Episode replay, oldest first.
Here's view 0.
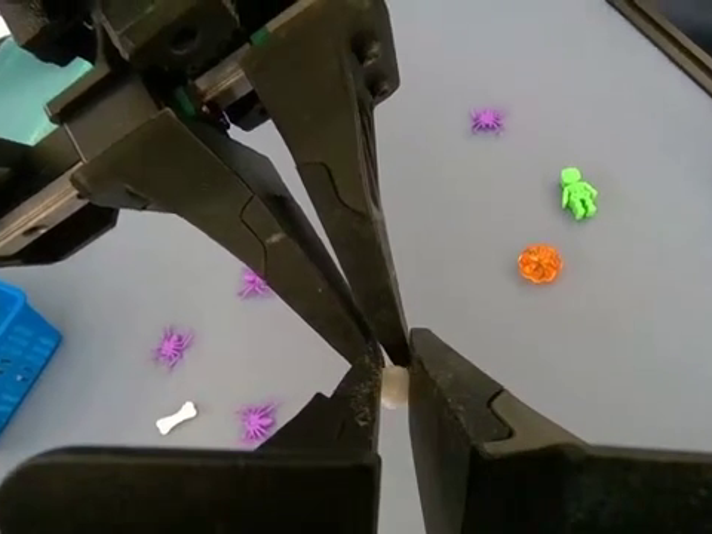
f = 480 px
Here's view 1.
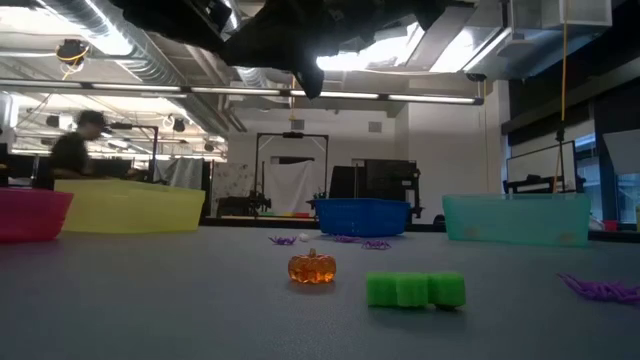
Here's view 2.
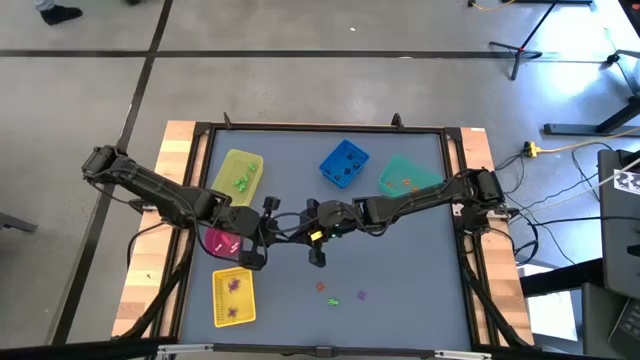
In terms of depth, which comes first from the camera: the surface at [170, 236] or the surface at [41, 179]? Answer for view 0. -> the surface at [41, 179]
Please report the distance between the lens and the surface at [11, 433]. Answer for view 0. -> 12.2 inches
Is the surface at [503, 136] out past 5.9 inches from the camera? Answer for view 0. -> yep
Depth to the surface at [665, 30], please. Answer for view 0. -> 14.8 inches
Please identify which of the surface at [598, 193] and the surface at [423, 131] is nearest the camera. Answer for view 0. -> the surface at [598, 193]
